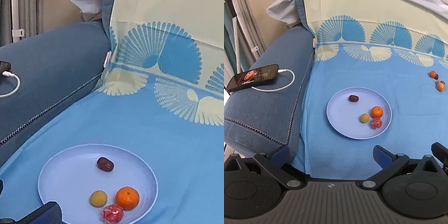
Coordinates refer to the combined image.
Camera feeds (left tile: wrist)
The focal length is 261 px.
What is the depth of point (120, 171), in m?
0.477
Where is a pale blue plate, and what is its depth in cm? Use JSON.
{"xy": [65, 179], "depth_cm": 43.8}
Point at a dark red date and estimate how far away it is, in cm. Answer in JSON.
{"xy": [106, 164], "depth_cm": 46.9}
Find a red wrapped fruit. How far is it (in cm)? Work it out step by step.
Position in the image: (112, 214)
Opposite edges: (101, 214), (123, 214)
Apparent size = 123 - 101 = 22 px
True size ≈ 3.3 cm
Depth = focal length · true size / apparent size = 261 · 3.3 / 22 = 39.1 cm
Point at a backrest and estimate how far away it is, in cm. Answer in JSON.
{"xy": [218, 33], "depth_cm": 69.0}
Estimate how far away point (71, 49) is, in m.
0.625
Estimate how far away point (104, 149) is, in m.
0.499
